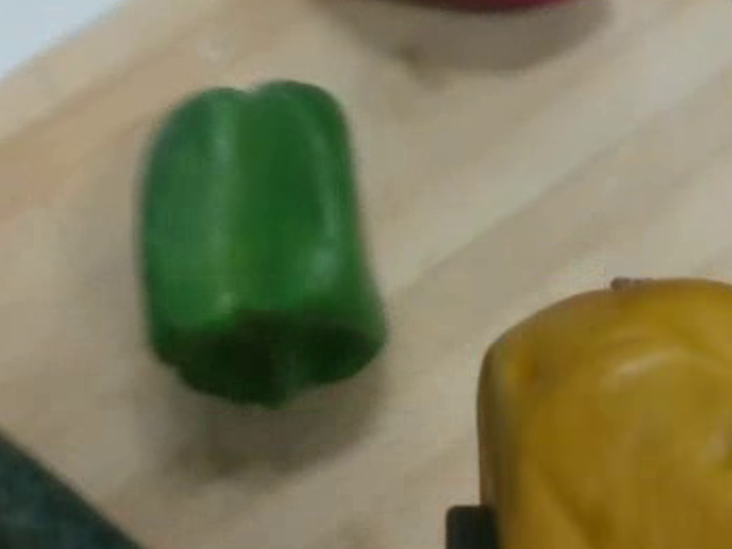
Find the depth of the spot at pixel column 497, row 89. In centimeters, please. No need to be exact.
41 cm.

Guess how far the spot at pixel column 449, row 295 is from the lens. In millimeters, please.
394 mm.

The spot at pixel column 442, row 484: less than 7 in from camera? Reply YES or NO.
NO.

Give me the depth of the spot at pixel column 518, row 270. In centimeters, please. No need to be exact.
39 cm.

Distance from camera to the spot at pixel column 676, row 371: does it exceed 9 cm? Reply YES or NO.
YES.

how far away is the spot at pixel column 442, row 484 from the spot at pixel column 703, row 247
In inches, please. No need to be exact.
4 in.

